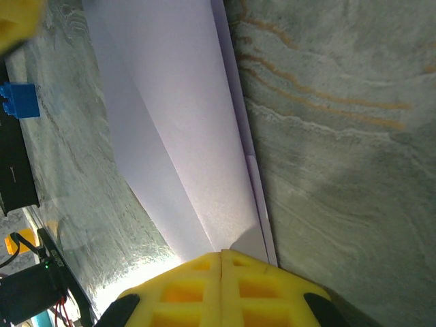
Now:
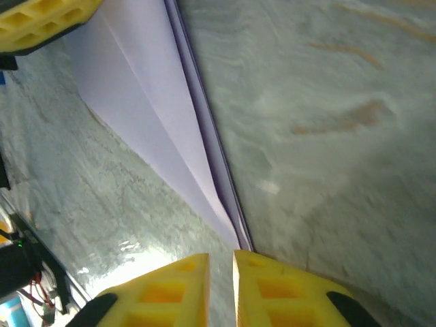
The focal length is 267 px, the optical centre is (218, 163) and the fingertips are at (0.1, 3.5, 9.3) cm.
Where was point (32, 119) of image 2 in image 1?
[65, 161]
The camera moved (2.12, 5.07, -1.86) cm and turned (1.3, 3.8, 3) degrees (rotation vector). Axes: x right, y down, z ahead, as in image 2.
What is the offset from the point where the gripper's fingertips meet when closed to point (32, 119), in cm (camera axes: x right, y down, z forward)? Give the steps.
Match in image 1: (65, 161)
Lens distortion: small
With the camera's turn undone = (65, 161) rotated by (-1.3, -3.8, -3) degrees = (41, 176)
Disparity in y = 176 − 119 = 57 px
Pixels from centre = 176 − 163 = 13 px
Depth = (focal length × move down − pixels from centre × move ahead) / disparity = (267 × 5.07 − 13 × (-1.86)) / 57 = (1353.69 − (-24.18)) / 57 = 1377.87 / 57 = 24.2 cm
Right of the camera ≈ -17.1 cm
Down from the camera ≈ -4.0 cm
Offset = (right, down, depth) − fingertips = (-17.1, -4.0, 24.2) − (0.1, 3.5, 9.3) = (-17.2, -7.5, 14.9) cm
Is that point where the fingertips would close? no
